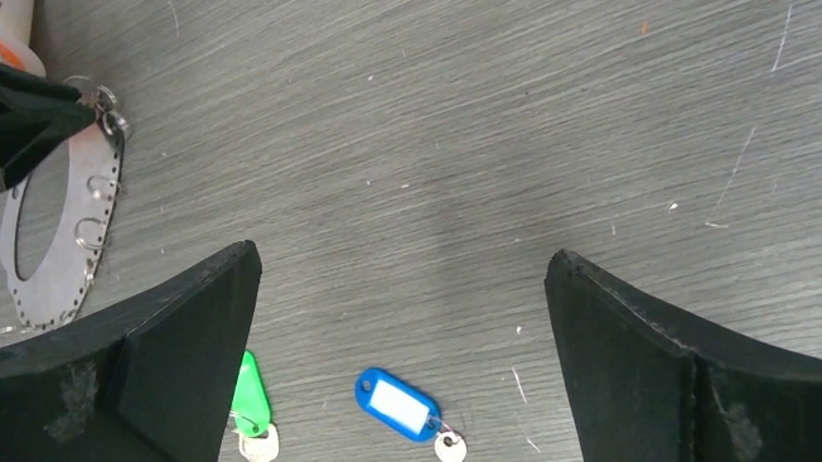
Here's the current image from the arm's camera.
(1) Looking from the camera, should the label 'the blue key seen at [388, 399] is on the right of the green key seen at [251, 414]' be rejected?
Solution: no
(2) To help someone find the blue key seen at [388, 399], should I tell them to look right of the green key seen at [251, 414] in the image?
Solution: yes
